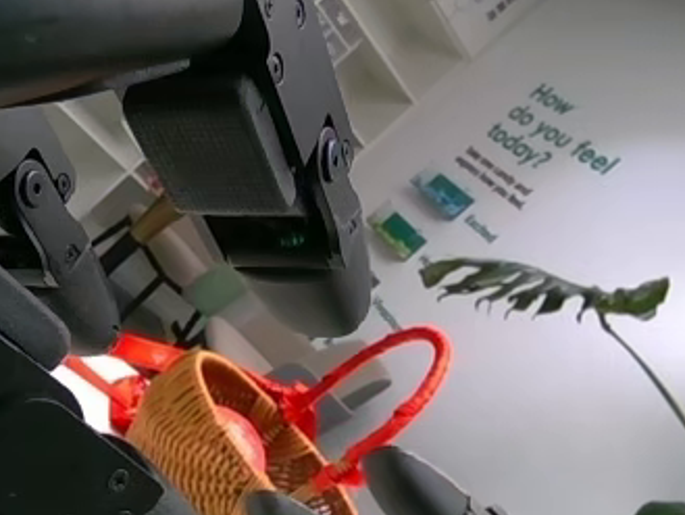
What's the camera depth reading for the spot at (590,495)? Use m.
approx. 2.76 meters
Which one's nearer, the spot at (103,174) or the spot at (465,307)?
the spot at (465,307)
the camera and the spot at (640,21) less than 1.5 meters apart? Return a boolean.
false
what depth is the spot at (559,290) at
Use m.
approx. 2.13 meters
